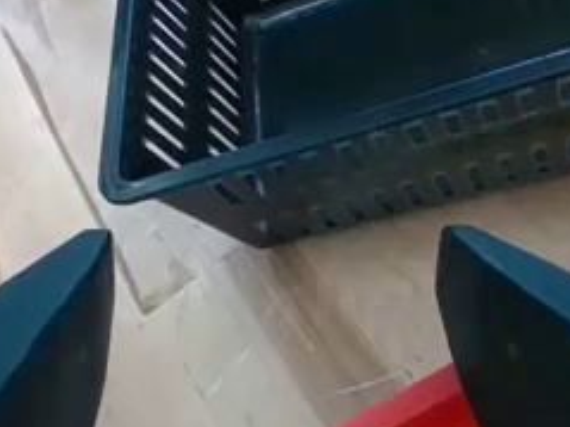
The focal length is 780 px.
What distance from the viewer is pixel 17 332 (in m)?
0.073

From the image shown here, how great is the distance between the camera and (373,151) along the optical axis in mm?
155

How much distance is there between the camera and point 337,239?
0.198 meters

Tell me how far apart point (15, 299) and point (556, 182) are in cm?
13.7

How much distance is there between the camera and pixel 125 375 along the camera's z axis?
0.661ft

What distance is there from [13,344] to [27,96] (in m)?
0.228

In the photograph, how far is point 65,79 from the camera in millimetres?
276

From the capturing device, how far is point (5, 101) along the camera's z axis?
28.3 centimetres

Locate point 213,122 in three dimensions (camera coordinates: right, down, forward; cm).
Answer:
(-1.9, -2.4, 20.2)

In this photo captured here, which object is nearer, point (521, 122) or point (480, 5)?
point (521, 122)

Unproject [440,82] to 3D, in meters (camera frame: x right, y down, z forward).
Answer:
(0.040, -0.035, 0.207)

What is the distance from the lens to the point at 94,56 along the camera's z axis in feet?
0.909

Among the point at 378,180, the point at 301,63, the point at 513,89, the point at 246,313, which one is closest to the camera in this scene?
the point at 513,89

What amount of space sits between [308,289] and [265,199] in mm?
34

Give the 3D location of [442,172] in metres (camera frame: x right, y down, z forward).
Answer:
(0.033, -0.009, 0.170)

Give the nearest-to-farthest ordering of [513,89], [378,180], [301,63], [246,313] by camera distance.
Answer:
[513,89]
[378,180]
[246,313]
[301,63]

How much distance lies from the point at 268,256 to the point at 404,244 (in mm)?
35

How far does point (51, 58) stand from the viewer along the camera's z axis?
28.6 centimetres

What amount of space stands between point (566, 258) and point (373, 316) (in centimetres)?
4.4

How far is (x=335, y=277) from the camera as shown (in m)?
0.193

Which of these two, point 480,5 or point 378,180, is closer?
point 378,180

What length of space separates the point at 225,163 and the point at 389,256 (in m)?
0.055
